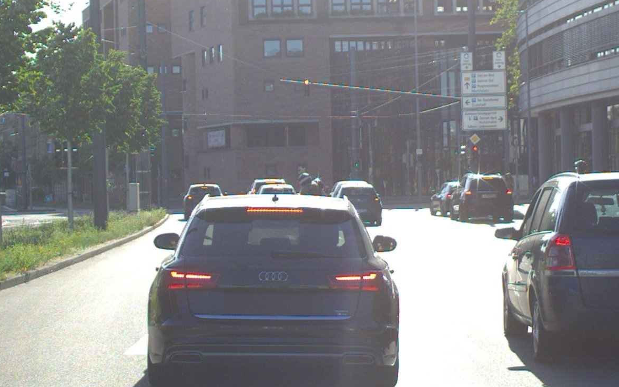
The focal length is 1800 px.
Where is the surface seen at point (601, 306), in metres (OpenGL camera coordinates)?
(2.32, -0.89, -14.28)

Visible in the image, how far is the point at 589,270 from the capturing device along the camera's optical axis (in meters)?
14.4

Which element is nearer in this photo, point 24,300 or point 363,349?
point 363,349

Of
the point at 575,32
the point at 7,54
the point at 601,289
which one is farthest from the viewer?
the point at 575,32

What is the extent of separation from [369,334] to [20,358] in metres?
4.81

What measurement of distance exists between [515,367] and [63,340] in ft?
16.2

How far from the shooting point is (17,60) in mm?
33526

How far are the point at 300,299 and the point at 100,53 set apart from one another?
1347 inches

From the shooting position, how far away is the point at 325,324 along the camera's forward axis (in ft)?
39.6

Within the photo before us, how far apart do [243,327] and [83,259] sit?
21210 millimetres

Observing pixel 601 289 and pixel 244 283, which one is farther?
pixel 601 289

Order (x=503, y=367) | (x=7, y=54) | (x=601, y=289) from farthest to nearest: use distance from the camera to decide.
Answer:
(x=7, y=54), (x=503, y=367), (x=601, y=289)

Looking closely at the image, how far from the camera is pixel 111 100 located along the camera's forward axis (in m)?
45.8

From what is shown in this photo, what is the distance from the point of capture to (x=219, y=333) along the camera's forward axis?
12.1 metres

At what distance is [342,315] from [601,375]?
3268 millimetres

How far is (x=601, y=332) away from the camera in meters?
14.3

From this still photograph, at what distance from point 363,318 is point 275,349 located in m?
0.62

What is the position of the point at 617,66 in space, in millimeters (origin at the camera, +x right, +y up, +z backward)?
(11430, 4688, -66740)

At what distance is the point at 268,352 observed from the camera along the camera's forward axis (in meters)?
12.0

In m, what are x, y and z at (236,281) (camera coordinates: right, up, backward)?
(-0.49, -0.58, -12.03)

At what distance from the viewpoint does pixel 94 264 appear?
107 ft

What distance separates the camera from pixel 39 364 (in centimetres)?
1538
